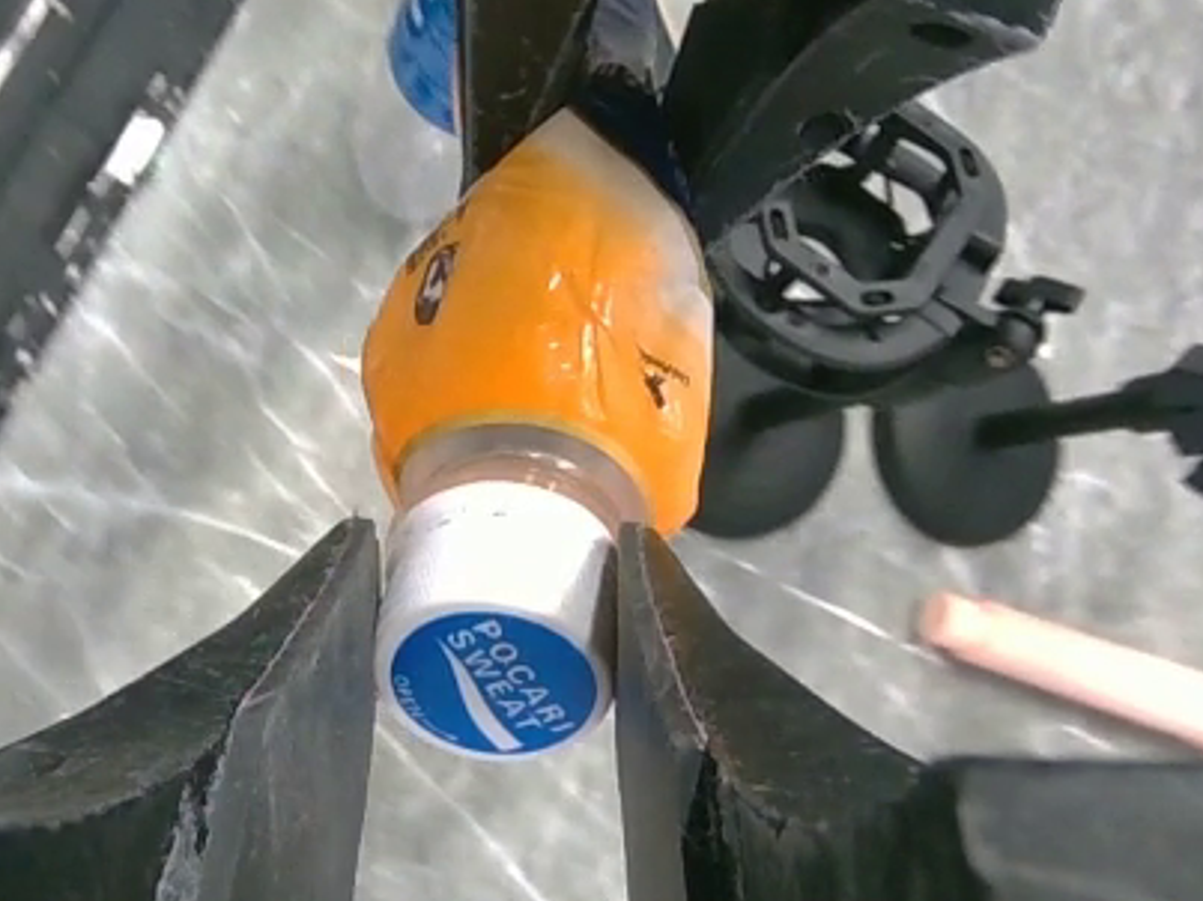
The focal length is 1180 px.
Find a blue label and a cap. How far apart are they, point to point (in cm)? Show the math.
Blue label: pixel (491, 681), depth ≈ 14.0 cm
Cap: pixel (497, 616), depth ≈ 13.4 cm
Difference in the image plane ≈ 0.9 cm
Depth difference = 14.0 − 13.4 = 0.6 cm
Straight-line distance = √(difference in the image plane² + depth difference²) = √(0.9² + 0.6²) = 1.1 cm
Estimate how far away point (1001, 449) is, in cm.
56.9
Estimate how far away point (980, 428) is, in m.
0.572
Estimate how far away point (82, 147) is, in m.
0.460
